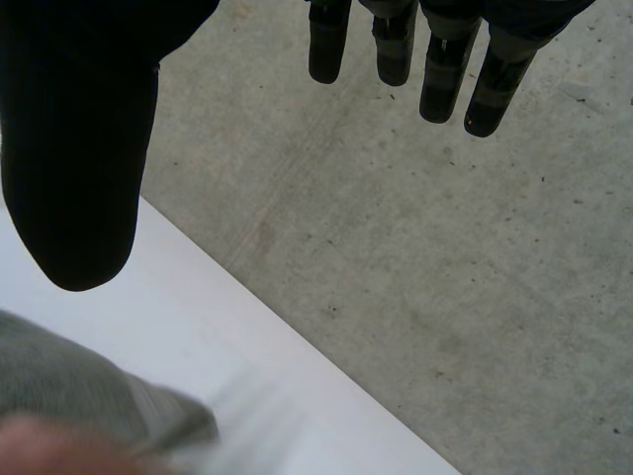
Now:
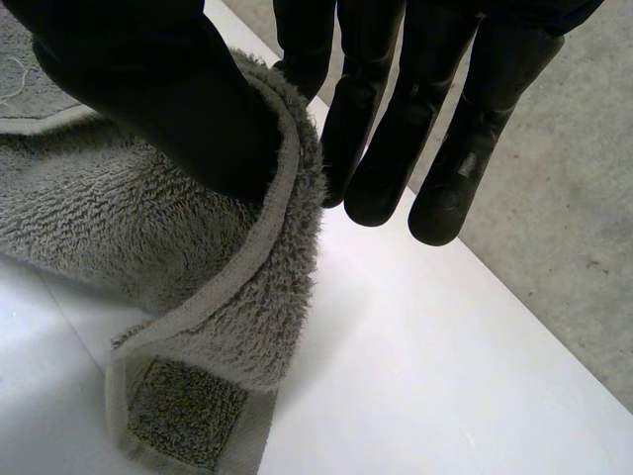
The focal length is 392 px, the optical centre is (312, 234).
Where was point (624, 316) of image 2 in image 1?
[470, 415]
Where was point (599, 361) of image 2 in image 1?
[462, 459]
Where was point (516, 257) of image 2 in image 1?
[382, 375]
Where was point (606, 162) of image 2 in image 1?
[431, 292]
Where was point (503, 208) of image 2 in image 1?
[365, 334]
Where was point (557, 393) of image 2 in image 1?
out of view
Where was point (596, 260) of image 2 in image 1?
[441, 371]
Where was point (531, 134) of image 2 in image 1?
[374, 272]
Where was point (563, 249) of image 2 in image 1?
[416, 365]
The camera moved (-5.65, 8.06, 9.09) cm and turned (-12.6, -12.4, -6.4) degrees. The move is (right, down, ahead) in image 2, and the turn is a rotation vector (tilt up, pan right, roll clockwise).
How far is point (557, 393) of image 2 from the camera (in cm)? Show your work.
Same point in image 1: out of view, so can't triangulate
Estimated depth ~ 43.5 cm
